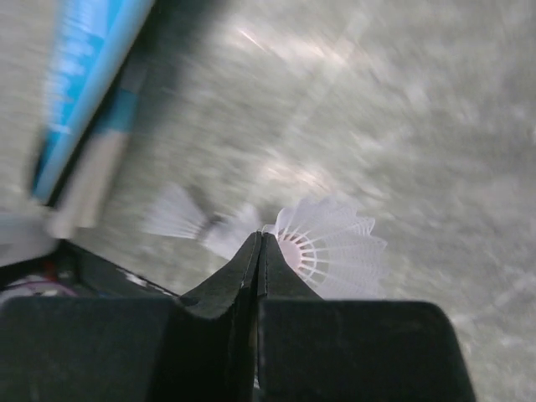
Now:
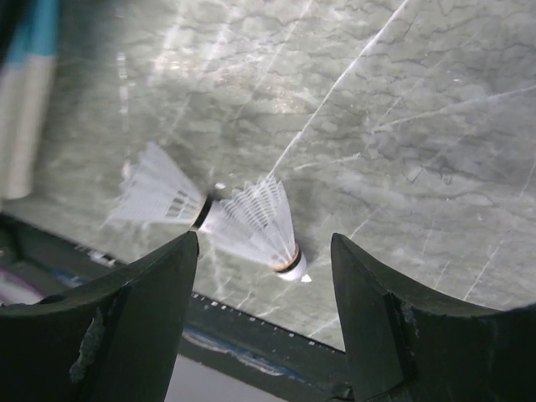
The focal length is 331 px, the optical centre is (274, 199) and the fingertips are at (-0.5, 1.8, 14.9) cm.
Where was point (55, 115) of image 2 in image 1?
[121, 169]
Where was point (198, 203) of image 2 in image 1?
[201, 223]
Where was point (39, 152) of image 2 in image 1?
[108, 196]
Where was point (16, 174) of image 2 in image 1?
[89, 208]
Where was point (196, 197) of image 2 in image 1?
[201, 220]
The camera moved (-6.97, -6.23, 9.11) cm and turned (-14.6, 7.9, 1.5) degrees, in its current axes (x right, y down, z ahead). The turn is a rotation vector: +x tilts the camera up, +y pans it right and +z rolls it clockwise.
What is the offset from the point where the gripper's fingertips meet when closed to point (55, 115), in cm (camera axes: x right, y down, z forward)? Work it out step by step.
Match in image 1: (121, 169)
Lens distortion: small
Without the rotation = (121, 169) rotated by (14.6, -7.9, -1.5) degrees = (48, 79)
Shift in y = 79 - 115 = -36 px
Pixels from centre = 79 - 199 = -120 px
Depth = (focal length * move down - pixels from centre * move ahead) / shift = (331 * (-6.23) - (-120) * 9.11) / (-36) = (-2062.13 - (-1093.2)) / (-36) = -968.93 / (-36) = 26.9 cm
Right of the camera ~ -18.0 cm
Down from the camera ~ -6.9 cm
Offset = (right, down, depth) - fingertips = (-18.0, -6.9, 26.9) - (-0.5, 1.8, 14.9) = (-17.5, -8.7, 12.0) cm
Is that point where the fingertips would close? no
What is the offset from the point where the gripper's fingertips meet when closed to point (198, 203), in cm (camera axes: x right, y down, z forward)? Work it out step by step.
Match in image 1: (201, 223)
Lens distortion: small
Without the rotation = (201, 223) rotated by (14.6, -7.9, -1.5) degrees = (149, 140)
Shift in y = 140 - 203 = -63 px
Pixels from centre = 140 - 199 = -59 px
Depth = (focal length * move down - pixels from centre * move ahead) / shift = (331 * (-6.23) - (-59) * 9.11) / (-63) = (-2062.13 - (-537.49)) / (-63) = -1524.64 / (-63) = 24.2 cm
Right of the camera = (x - centre x) * depth / focal length = (198 - 274) * 24.2 / 331 = -5.6 cm
Down from the camera = (y - centre y) * depth / focal length = (203 - 199) * 24.2 / 331 = 0.3 cm
Offset = (right, down, depth) - fingertips = (-5.6, 0.3, 24.2) - (-0.5, 1.8, 14.9) = (-5.1, -1.5, 9.3) cm
Is that point where the fingertips would close? no
